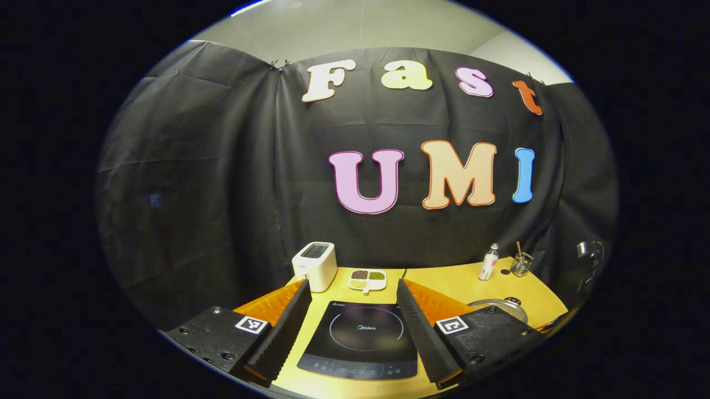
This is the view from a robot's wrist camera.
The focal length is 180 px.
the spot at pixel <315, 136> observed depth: 29.1 inches.
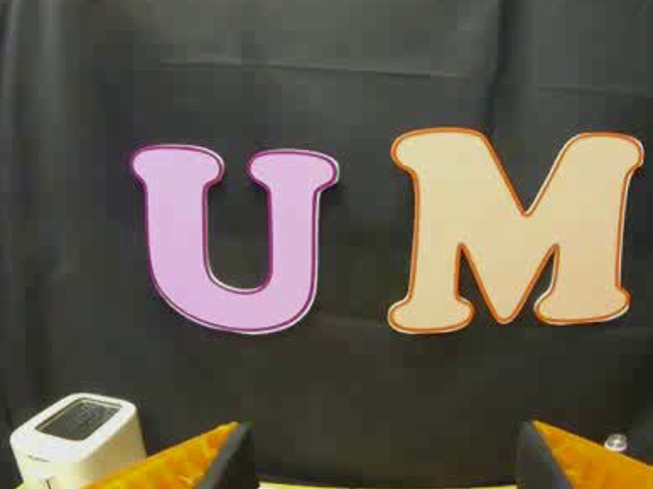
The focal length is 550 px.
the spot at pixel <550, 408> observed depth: 28.3 inches.
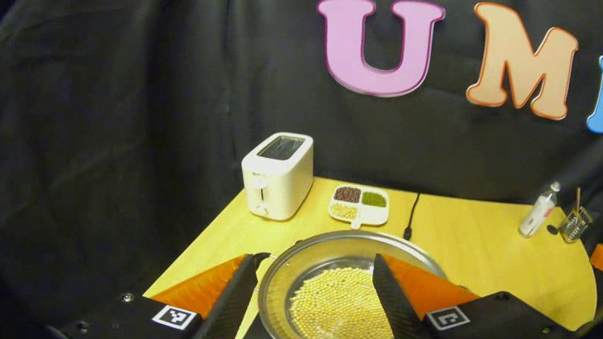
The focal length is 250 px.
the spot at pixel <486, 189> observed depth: 22.3 inches.
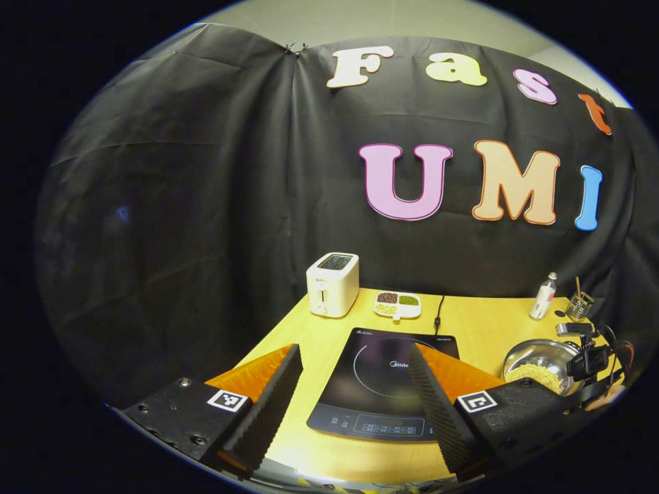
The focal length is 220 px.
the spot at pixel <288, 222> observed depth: 34.6 inches.
